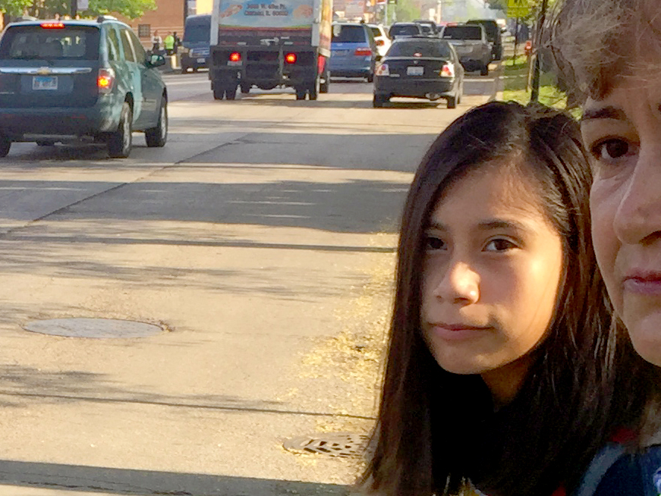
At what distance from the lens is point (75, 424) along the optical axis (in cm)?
728

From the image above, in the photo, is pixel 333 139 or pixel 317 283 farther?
pixel 333 139

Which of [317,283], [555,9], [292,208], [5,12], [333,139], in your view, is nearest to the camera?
[555,9]

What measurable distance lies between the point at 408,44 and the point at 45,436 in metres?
30.4

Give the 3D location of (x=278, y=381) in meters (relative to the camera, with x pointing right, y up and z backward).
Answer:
(-0.27, -0.71, -8.41)

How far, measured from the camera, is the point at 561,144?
242 centimetres

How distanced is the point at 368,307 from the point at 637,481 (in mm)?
8698

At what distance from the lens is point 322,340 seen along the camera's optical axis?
9.57 m

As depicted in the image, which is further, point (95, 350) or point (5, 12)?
point (5, 12)

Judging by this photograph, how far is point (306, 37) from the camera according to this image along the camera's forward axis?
40007 millimetres

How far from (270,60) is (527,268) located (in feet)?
125

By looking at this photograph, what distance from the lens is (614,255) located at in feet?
4.29

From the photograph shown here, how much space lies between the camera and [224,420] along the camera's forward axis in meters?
7.48

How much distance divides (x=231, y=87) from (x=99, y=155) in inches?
722

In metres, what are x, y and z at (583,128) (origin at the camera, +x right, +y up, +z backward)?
(0.22, 0.10, -1.36)

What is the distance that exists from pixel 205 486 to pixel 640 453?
4476mm

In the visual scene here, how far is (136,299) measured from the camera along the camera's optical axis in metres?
10.6

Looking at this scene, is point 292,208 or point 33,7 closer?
point 292,208

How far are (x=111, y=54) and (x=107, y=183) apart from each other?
11.6ft

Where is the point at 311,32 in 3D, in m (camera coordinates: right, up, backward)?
(-0.45, 5.38, -40.03)

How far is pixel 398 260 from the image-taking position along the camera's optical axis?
2.47 meters

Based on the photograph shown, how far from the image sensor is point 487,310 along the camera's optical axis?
2.30 m

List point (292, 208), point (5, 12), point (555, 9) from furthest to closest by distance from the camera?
point (5, 12) → point (292, 208) → point (555, 9)
